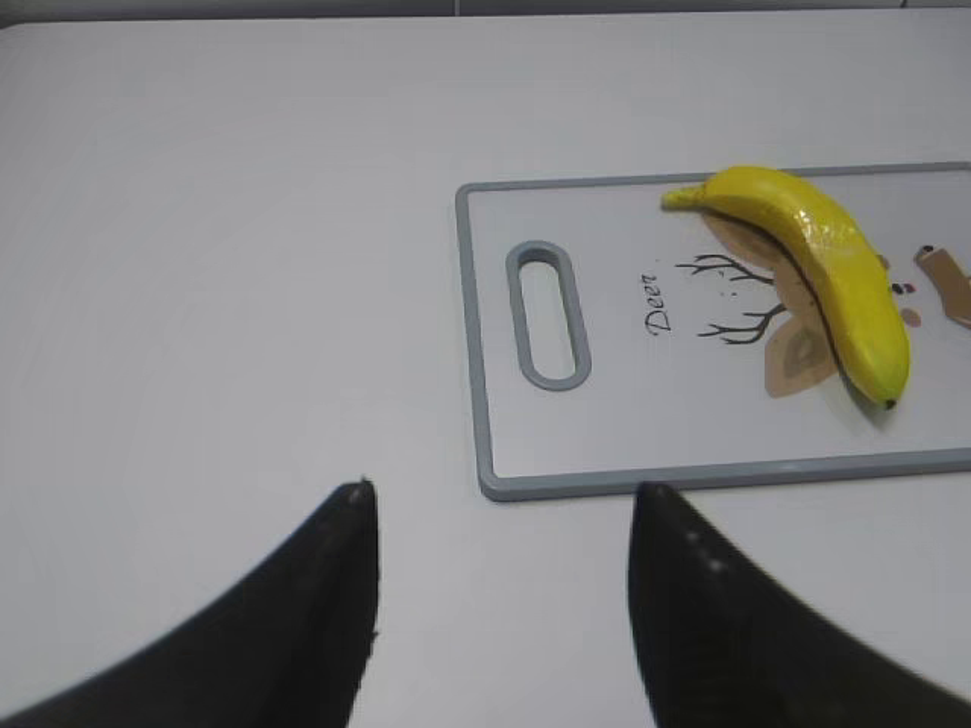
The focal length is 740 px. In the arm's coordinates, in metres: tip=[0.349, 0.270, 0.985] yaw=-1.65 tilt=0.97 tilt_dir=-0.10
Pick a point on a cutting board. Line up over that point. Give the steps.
Cutting board: pixel (703, 379)
Spot straight below the gripper: below the image
Gap right in the image ≈ 0.121 m
Gap up in the image ≈ 0.176 m
Image right, in the arm's axes = (cos(yaw), sin(yaw)) = (cos(-1.65), sin(-1.65)) = (-0.079, -0.997)
Image up, in the arm's axes = (-sin(yaw), cos(yaw)) = (0.997, -0.079)
Move = gap right × image right + gap up × image up = 0.121 × (-0.079, -0.997) + 0.176 × (0.997, -0.079) = (0.166, -0.135) m
Target = tip + move = (0.349, 0.270) + (0.166, -0.135) = (0.515, 0.135) m
Length of the move = √(0.166² + (-0.135)²) = 0.214 m
Lined up to begin with (within 0.02 m)? 0.214 ≥ 0.02, so no
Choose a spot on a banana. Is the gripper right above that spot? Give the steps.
Banana: pixel (774, 200)
Spot straight below the gripper: below the image
Gap right in the image ≈ 0.177 m
Gap up in the image ≈ 0.293 m
Image right, in the arm's axes = (cos(yaw), sin(yaw)) = (cos(-1.65), sin(-1.65)) = (-0.079, -0.997)
Image up, in the arm's axes = (-sin(yaw), cos(yaw)) = (0.997, -0.079)
Move = gap right × image right + gap up × image up = 0.177 × (-0.079, -0.997) + 0.293 × (0.997, -0.079) = (0.278, -0.200) m
Target = tip + move = (0.349, 0.270) + (0.278, -0.200) = (0.627, 0.070) m
Length of the move = √(0.278² + (-0.200)²) = 0.342 m
Lined up (within 0.02 m)? 0.342 ≥ 0.02, so no
